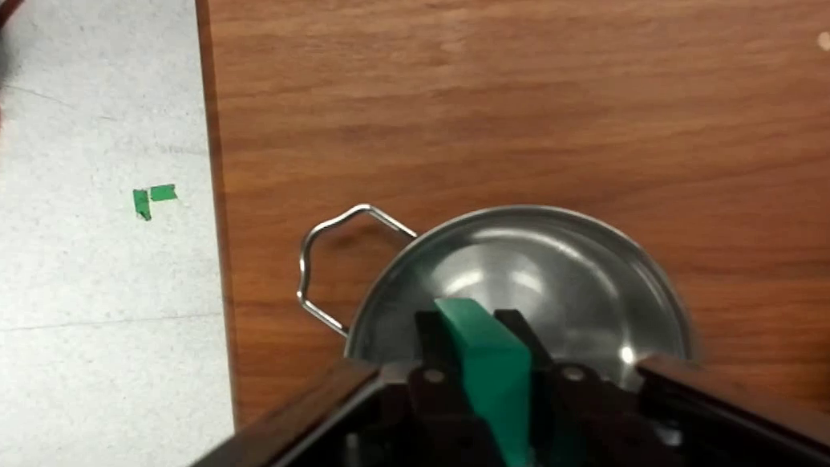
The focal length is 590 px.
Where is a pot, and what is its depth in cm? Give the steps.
Position in the image: (572, 274)
Opposite edges: (300, 271), (680, 302)
Apparent size = √((680 - 300)² + (302 - 271)²) = 381 px
Actual size ≈ 11.6 cm
Depth = focal length · actual size / apparent size = 590 · 11.6 / 381 = 18.0 cm
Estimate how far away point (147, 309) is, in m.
1.004
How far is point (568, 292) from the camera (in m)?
0.178
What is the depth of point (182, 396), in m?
1.022
